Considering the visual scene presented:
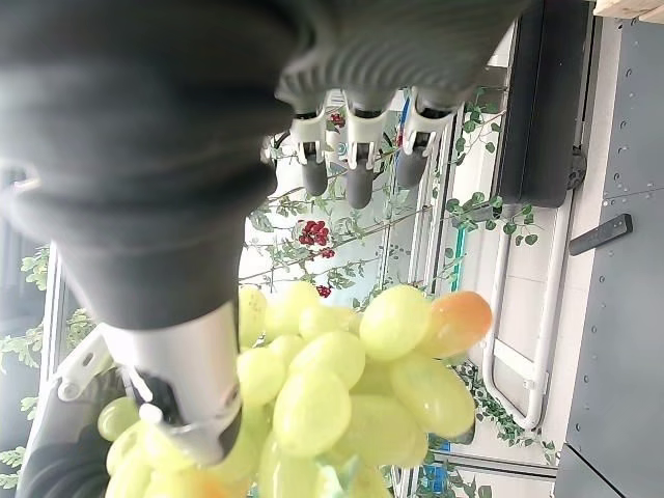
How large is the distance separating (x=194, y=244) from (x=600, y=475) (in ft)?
2.343

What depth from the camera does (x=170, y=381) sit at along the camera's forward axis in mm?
73

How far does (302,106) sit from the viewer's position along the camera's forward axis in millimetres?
140

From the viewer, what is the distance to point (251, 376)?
0.436ft

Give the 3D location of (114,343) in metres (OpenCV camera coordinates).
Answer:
(-0.044, 0.017, 0.071)

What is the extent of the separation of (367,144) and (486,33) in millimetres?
96

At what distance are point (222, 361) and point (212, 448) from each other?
0.025m

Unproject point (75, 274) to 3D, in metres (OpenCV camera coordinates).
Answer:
(-0.047, 0.002, 0.064)

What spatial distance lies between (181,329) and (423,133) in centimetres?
13.3

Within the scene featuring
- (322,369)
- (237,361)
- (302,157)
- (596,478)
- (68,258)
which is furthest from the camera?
(596,478)

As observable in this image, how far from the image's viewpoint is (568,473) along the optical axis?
0.573 metres

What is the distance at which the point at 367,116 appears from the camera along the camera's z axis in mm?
154

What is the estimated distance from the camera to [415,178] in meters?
0.180

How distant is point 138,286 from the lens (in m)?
0.064

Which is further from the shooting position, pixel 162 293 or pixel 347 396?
pixel 347 396

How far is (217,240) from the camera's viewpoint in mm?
66

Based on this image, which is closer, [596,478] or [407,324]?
[407,324]
